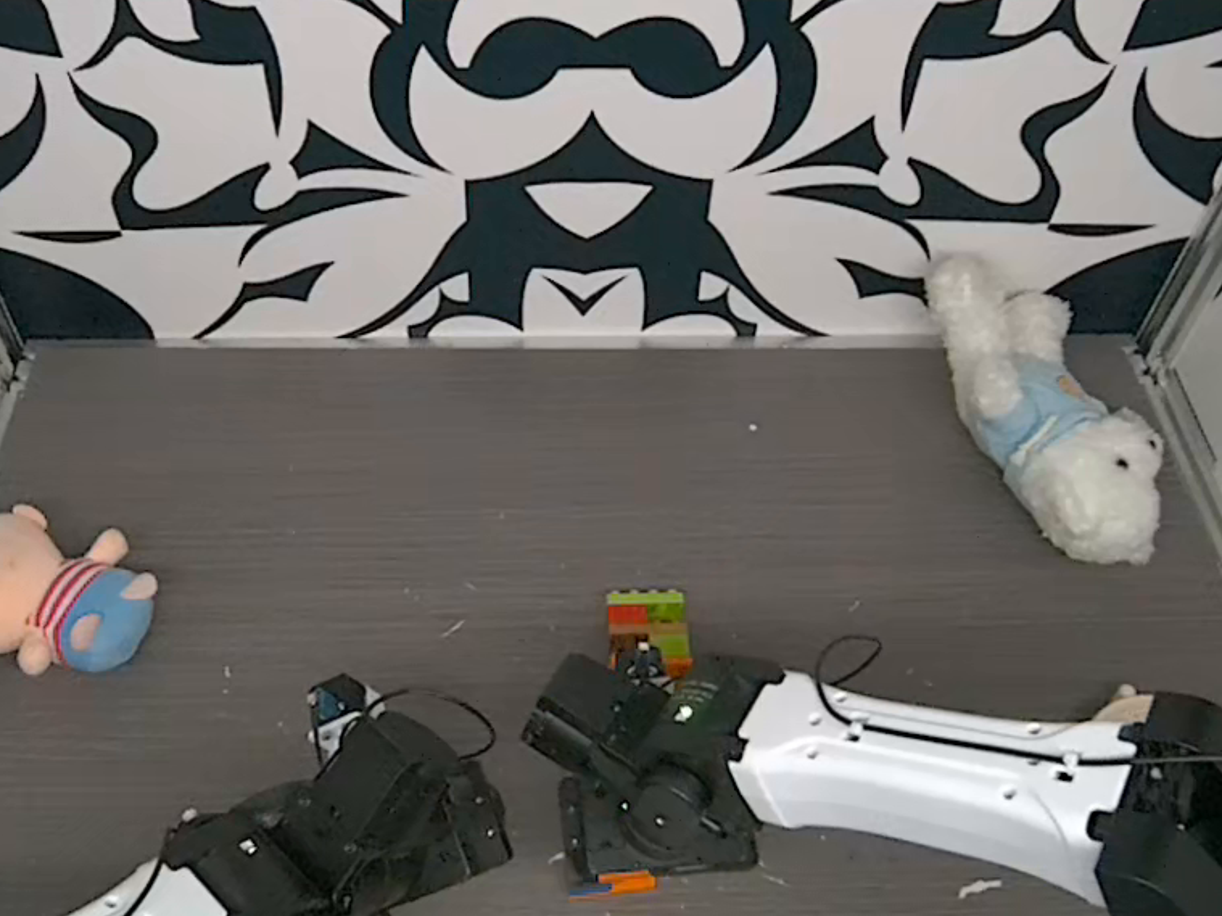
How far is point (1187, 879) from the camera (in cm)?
45.6
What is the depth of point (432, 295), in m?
1.226
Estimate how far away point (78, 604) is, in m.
0.952
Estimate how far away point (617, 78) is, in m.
1.046
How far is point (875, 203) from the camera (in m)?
1.161
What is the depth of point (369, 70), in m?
1.041
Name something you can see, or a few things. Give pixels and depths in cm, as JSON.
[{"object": "white plush dog blue shirt", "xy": [1085, 466], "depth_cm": 102.0}]
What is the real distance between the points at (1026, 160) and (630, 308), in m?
0.395
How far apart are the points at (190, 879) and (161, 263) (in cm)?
75.9
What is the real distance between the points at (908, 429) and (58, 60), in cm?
83.1
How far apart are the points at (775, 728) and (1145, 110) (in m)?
0.781
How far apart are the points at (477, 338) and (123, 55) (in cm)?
43.7
